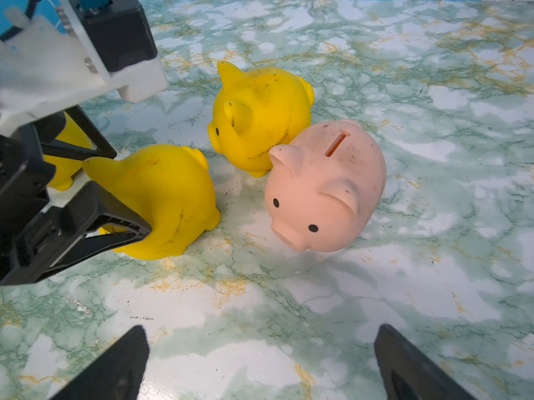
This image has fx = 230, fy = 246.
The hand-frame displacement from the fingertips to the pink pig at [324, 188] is 5.0 centimeters to the right, 2.1 centimeters up and 9.7 centimeters forward.
